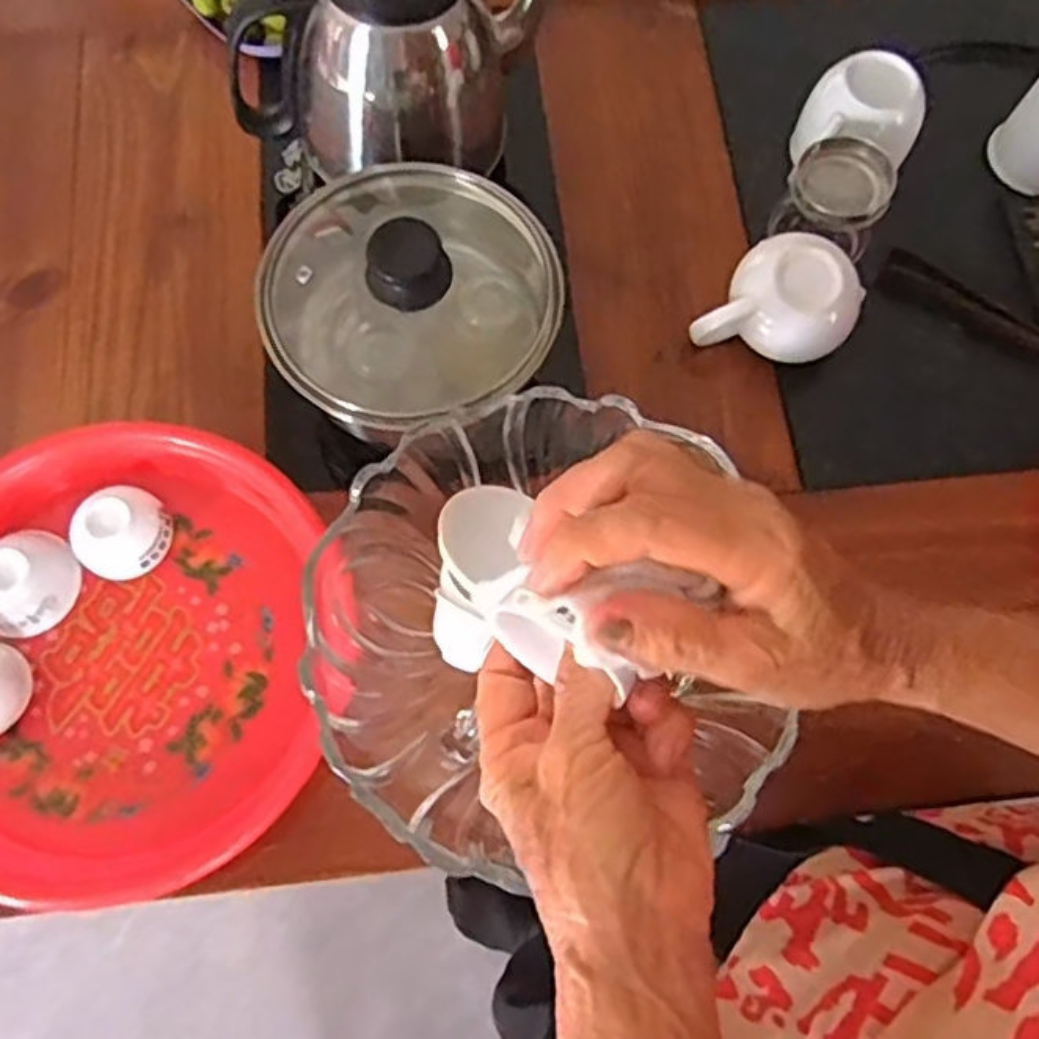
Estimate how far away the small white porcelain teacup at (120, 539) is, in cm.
51.5
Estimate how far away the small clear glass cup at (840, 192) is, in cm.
57.5
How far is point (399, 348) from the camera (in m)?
0.45
